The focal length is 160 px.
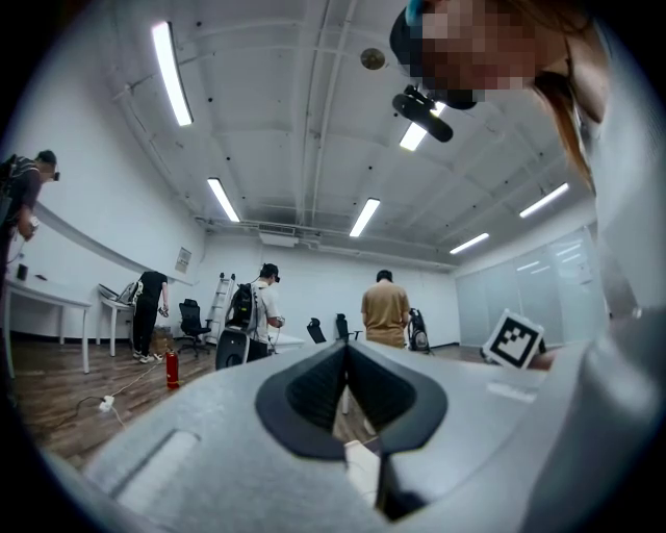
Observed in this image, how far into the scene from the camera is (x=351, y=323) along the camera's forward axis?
136.59 inches

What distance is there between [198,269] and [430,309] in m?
6.182

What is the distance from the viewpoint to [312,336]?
2.311m

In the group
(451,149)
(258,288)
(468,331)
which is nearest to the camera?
(258,288)

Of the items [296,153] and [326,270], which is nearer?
[296,153]

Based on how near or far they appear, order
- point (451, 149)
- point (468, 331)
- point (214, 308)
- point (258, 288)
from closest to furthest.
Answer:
1. point (258, 288)
2. point (451, 149)
3. point (214, 308)
4. point (468, 331)

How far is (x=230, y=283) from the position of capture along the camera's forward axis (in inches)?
121.52

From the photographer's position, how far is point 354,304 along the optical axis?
361.5 cm

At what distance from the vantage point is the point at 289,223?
12.215ft

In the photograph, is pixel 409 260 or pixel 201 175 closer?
pixel 201 175

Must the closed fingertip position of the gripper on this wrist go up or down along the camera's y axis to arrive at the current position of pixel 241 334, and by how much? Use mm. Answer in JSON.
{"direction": "down", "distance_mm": 526}

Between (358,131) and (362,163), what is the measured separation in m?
0.574

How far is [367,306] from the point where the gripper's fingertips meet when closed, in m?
1.303

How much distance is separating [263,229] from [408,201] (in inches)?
124.92

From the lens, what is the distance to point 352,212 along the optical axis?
3.514 m

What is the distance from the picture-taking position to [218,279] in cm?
309.6

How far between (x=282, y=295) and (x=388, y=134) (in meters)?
3.524

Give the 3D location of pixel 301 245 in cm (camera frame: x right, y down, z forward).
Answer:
(-88.4, -47.2, 378.7)

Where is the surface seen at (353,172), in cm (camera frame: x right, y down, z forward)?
(27.6, -158.5, 246.8)

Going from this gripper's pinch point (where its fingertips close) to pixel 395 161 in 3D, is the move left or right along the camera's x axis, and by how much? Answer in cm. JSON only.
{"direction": "right", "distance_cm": 94.6}

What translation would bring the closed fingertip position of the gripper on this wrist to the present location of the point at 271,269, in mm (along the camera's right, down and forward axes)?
(-657, -6, 1362)

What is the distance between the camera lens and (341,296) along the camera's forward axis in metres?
3.614

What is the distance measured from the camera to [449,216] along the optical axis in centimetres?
337.5

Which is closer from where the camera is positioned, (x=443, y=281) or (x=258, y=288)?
(x=258, y=288)

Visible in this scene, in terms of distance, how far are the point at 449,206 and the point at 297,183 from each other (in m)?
3.319

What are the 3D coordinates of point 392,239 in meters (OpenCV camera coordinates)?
(1.309, -0.574, 3.558)

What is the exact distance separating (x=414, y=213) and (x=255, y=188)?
343.6cm
